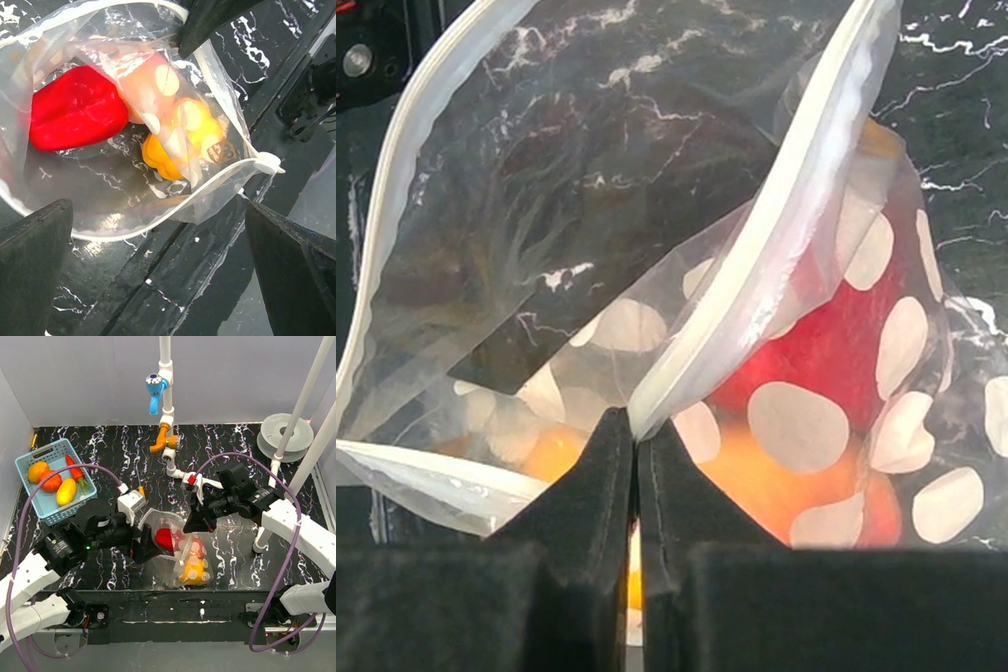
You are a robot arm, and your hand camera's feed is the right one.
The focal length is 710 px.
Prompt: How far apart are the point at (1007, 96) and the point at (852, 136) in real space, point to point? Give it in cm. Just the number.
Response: 20.7

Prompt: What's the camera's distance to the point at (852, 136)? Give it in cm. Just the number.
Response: 13.4

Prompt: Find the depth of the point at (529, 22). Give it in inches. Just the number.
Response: 7.9

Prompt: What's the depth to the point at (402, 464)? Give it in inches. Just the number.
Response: 6.5

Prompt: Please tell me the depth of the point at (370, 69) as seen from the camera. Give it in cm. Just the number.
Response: 40.1

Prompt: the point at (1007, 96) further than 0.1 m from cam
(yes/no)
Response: Yes.

